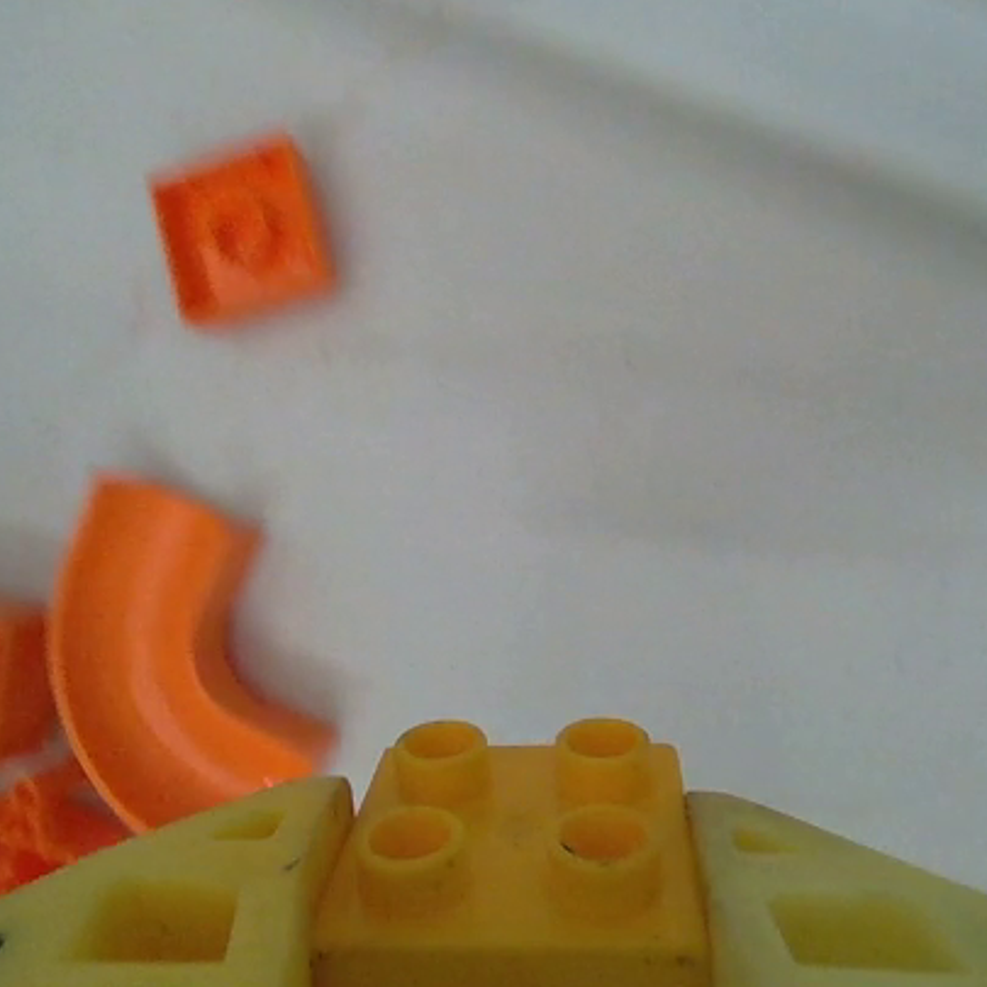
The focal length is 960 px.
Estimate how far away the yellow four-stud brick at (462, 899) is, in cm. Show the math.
Physical span ≈ 2.8 cm
Opposite edges: (322, 899), (700, 899)
Span in the image = 700 - 322 = 378 px
Depth = focal length · physical span / span in the image = 960 · 2.8 / 378 = 7.1 cm
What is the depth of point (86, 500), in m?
0.193
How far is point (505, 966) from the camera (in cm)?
7.0
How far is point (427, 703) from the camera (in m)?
0.199
